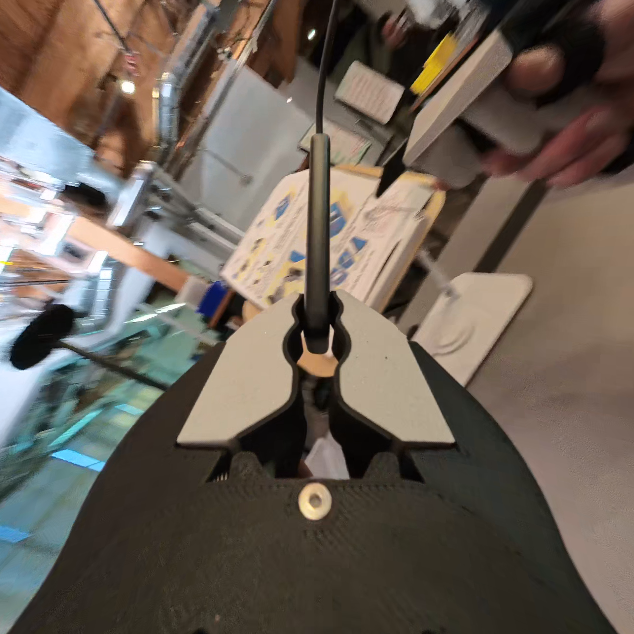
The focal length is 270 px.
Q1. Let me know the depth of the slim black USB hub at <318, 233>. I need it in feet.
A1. 0.4

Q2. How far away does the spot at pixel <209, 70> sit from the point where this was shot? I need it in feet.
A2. 10.9

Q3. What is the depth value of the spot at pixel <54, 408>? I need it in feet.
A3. 13.1

